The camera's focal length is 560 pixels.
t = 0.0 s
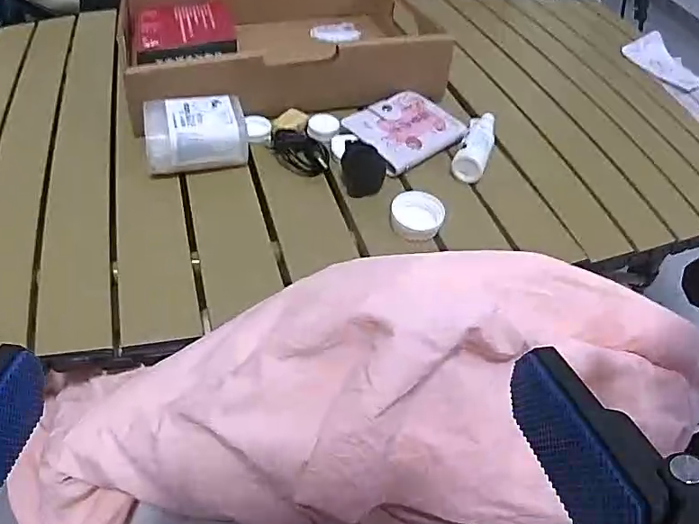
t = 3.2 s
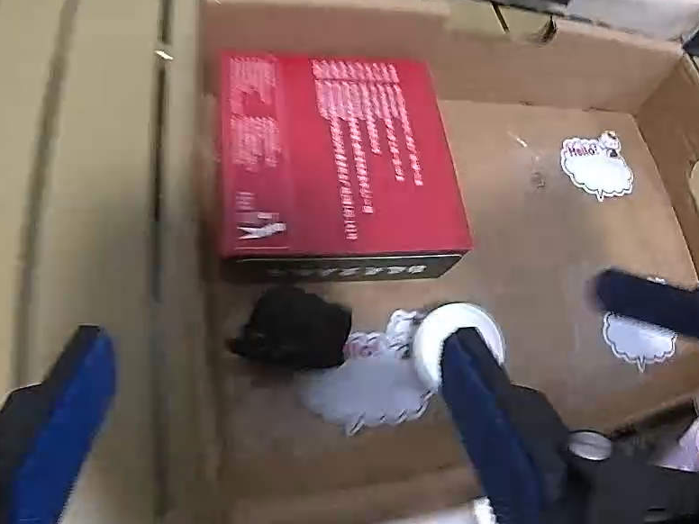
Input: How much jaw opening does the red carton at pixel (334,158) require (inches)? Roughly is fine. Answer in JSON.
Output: {"estimate_in": 4}
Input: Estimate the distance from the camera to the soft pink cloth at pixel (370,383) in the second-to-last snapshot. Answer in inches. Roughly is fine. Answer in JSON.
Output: {"estimate_in": 9}
